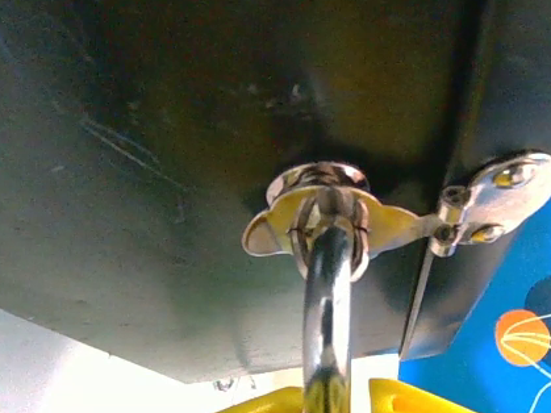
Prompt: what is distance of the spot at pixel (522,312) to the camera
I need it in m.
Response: About 0.553 m.

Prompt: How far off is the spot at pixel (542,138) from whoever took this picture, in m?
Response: About 0.063 m.

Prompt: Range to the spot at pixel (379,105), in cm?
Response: About 6.2 cm.

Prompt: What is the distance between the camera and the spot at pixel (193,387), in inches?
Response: About 12.3 in.

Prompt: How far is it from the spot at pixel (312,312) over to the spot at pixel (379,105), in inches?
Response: About 1.1 in.

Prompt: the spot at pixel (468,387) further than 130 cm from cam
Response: Nope.

